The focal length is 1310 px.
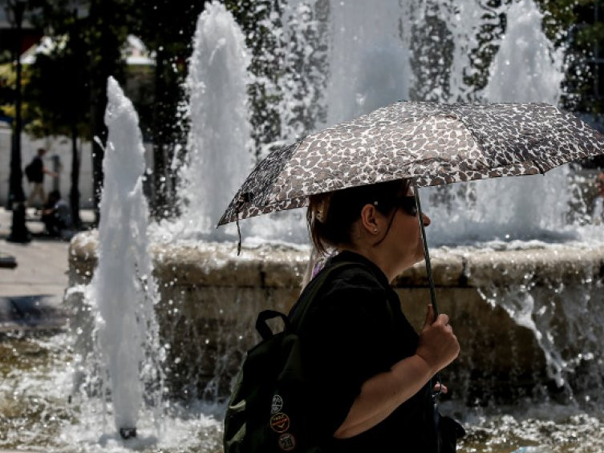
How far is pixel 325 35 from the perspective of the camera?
1102 cm

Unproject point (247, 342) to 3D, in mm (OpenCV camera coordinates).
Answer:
(-262, 561, 6333)

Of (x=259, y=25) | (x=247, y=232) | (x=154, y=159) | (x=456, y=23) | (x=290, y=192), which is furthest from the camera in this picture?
(x=154, y=159)

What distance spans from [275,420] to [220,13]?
7596 mm

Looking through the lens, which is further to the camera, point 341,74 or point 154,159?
point 154,159

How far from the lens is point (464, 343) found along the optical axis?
6.27 metres

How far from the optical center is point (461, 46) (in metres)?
10.0

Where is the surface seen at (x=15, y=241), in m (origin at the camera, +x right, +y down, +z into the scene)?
(-4.38, 0.23, 20.35)

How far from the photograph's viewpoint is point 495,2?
722 inches

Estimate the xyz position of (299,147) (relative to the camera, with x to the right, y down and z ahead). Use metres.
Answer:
(0.00, -0.16, 2.67)

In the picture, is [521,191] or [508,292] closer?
[508,292]

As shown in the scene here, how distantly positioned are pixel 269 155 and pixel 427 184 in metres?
0.50

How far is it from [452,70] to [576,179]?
14.1ft

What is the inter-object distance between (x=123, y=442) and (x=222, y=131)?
421 cm

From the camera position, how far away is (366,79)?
7548 mm

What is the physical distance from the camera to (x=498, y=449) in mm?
5427

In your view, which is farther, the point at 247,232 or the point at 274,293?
the point at 247,232

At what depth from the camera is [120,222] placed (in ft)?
19.9

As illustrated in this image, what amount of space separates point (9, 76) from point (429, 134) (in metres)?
26.5

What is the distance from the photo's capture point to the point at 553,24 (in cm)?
1749

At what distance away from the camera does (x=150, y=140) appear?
31381mm

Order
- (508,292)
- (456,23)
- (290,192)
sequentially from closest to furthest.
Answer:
(290,192), (508,292), (456,23)

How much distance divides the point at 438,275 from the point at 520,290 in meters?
0.42
